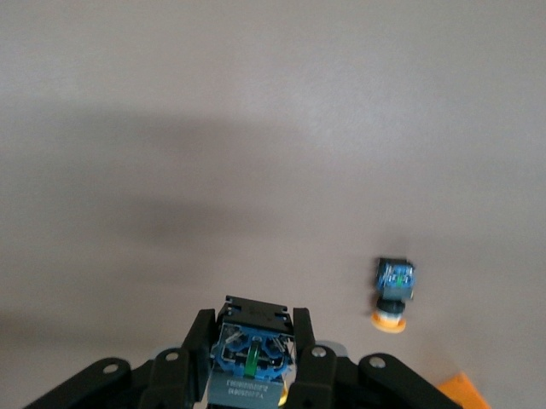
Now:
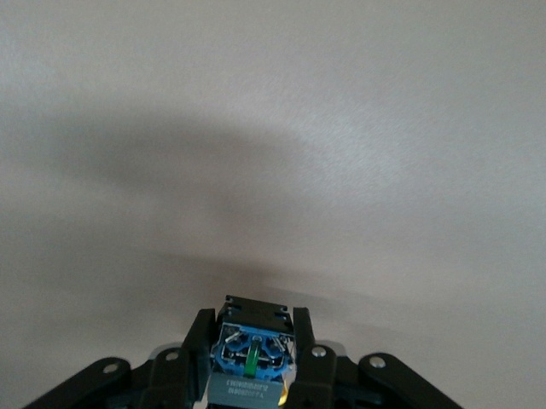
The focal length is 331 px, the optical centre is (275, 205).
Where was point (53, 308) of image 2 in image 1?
[230, 231]
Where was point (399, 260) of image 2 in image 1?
[408, 186]
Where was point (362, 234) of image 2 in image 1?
[386, 175]
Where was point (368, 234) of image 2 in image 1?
[390, 175]
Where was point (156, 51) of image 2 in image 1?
[274, 94]
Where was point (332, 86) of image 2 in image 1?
[364, 100]
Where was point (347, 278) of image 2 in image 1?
[381, 199]
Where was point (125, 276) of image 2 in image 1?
[265, 211]
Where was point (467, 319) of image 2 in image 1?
[449, 216]
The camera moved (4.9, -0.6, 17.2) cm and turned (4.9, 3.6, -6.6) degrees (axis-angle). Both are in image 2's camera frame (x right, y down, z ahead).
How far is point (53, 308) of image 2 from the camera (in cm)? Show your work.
Same point in image 1: (230, 231)
Lens distortion: small
Without the rotation = (230, 231) rotated by (-4.9, -3.6, 6.6) degrees = (204, 253)
Shift in x = 204 − 53 = 151 px
Pixels from centre = 204 − 275 = -71 px
Depth = (focal length × move right − pixels from centre × move ahead) / shift = (331 × 4.9 − (-71) × 17.2) / 151 = (1621.9 − (-1221.2)) / 151 = 2843.1 / 151 = 18.8 cm
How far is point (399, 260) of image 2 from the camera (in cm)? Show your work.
Same point in image 1: (408, 186)
Lens distortion: small
Without the rotation = (408, 186) rotated by (-4.9, -3.6, 6.6) degrees = (384, 228)
Shift in y = 228 − 260 = -32 px
Pixels from centre = 228 − 205 = 23 px
Depth = (focal length × move down − pixels from centre × move ahead) / shift = (331 × (-0.6) − 23 × 17.2) / (-32) = (-198.6 − 395.6) / (-32) = -594.2 / (-32) = 18.6 cm
